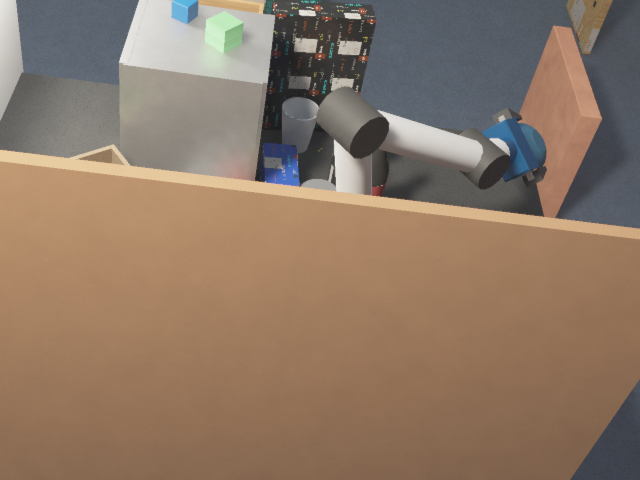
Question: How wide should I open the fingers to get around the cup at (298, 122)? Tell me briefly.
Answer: 0.06 m, roughly.

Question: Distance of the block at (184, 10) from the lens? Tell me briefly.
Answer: 1.50 m.

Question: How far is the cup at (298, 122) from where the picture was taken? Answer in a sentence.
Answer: The cup at (298, 122) sits about 1.75 m away.

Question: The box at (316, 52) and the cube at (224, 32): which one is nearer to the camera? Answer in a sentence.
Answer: The cube is nearer.

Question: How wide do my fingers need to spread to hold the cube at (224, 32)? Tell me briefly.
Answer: Approximately 0.07 m.

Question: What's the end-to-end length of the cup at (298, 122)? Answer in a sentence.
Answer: It's about 0.10 m long.

